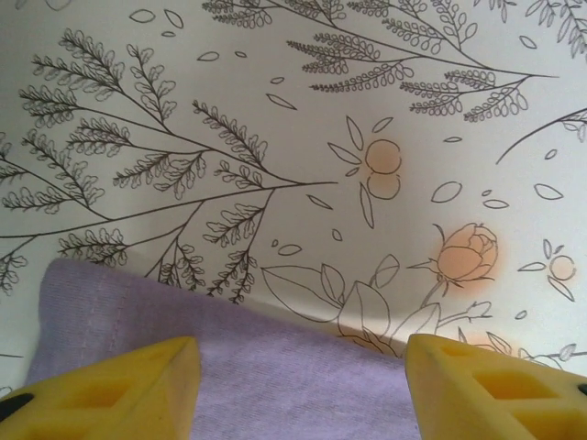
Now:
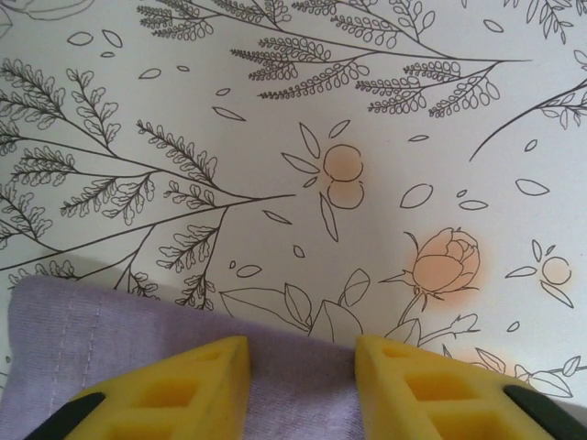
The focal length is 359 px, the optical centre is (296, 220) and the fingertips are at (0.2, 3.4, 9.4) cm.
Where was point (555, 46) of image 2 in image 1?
[580, 66]
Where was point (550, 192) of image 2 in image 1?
[564, 198]
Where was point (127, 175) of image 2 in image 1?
[179, 152]
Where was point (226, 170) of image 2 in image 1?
[274, 156]
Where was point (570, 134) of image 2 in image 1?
[585, 147]
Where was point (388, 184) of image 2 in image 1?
[422, 179]
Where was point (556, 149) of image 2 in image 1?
[572, 160]
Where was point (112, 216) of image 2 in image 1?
[163, 190]
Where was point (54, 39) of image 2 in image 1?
[116, 14]
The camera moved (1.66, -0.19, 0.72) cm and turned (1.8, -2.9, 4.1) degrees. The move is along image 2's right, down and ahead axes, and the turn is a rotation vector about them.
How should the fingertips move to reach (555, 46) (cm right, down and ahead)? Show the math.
Same point in image 1: (580, 66)
Lens distortion: small
With the camera's turn undone = (580, 66) rotated by (-1.8, 2.9, -4.1) degrees = (595, 52)
Shift in x = 595 - 555 = 40 px
Pixels from centre = 595 - 296 = 299 px
Depth = (focal length * move right - pixels from centre * move ahead) / shift = (359 * 1.66 - 299 * 0.72) / 40 = (595.94 - 215.28) / 40 = 380.66 / 40 = 9.5 cm
Right of the camera = (x - centre x) * depth / focal length = (555 - 296) * 9.5 / 359 = 6.9 cm
Down from the camera = (y - centre y) * depth / focal length = (46 - 220) * 9.5 / 359 = -4.6 cm
Offset = (right, down, depth) - fingertips = (6.9, -4.6, 9.5) - (0.2, 3.4, 9.4) = (6.7, -8.0, 0.1) cm
Between the fingers? no
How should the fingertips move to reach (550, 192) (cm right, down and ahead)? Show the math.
Same point in image 1: (564, 198)
Lens distortion: small
With the camera's turn undone = (564, 198) rotated by (-1.8, 2.9, -4.1) degrees = (591, 188)
Shift in x = 591 - 550 = 41 px
Pixels from centre = 591 - 296 = 295 px
Depth = (focal length * move right - pixels from centre * move ahead) / shift = (359 * 1.66 - 295 * 0.72) / 41 = (595.94 - 212.4) / 41 = 383.54 / 41 = 9.4 cm
Right of the camera = (x - centre x) * depth / focal length = (550 - 296) * 9.4 / 359 = 6.7 cm
Down from the camera = (y - centre y) * depth / focal length = (192 - 220) * 9.4 / 359 = -0.7 cm
Offset = (right, down, depth) - fingertips = (6.7, -0.7, 9.4) - (0.2, 3.4, 9.4) = (6.5, -4.1, 0.0) cm
Between the fingers? no
